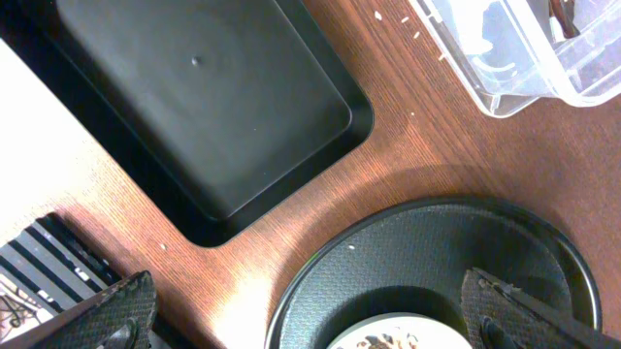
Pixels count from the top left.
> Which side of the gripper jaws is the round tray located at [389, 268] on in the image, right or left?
Right.
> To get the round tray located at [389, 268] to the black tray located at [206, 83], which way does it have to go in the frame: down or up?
Up.
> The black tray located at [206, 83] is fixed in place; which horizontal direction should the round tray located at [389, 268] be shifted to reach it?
Left.
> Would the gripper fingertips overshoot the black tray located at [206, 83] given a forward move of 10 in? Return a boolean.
True
